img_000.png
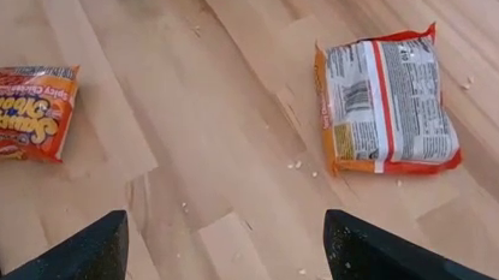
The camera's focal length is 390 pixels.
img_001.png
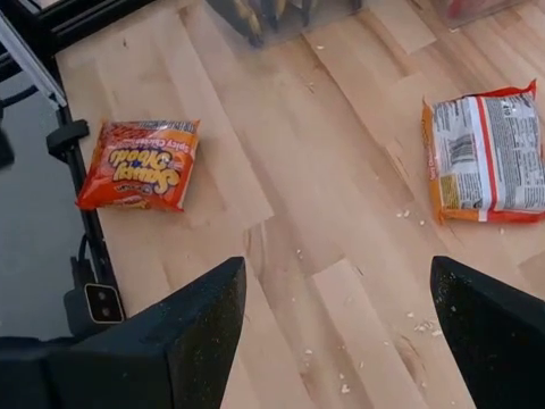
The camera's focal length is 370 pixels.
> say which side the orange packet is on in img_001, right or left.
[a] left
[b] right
[a]
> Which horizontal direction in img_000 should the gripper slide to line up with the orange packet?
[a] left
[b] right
[a]
